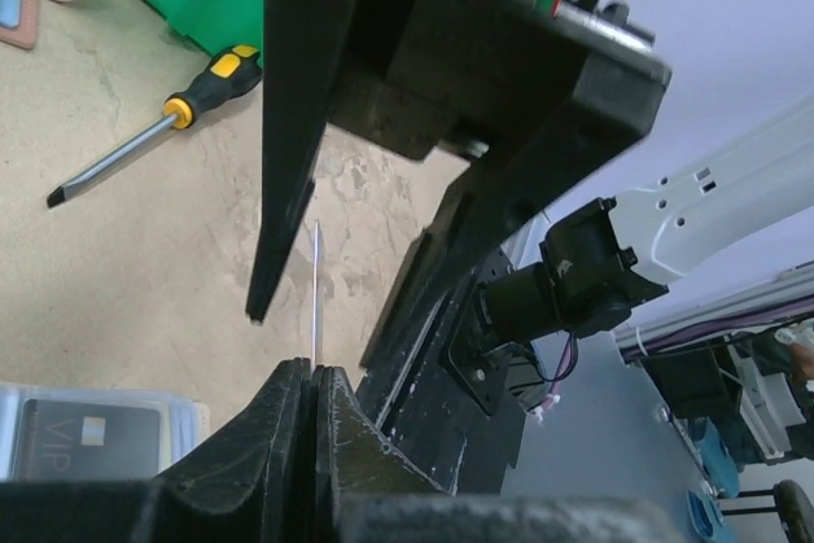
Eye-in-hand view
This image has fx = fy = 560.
Query: In which direction and by how much should the end effector translate sideways to align with the green plastic bin at pixel <206, 0>?
A. 7 centimetres right
B. 7 centimetres left
Result: B
Query: how far till the fingertips are even with the green plastic bin at pixel <206, 0>
A. 28 centimetres
B. 13 centimetres
Result: A
Query: What's the depth of the screwdriver at pixel <230, 78> in this frame?
A. 23 centimetres
B. 35 centimetres
Result: B
Query: How far should the hand move laterally to line up with the screwdriver at pixel <230, 78>?
A. 6 centimetres left
B. 6 centimetres right
Result: A
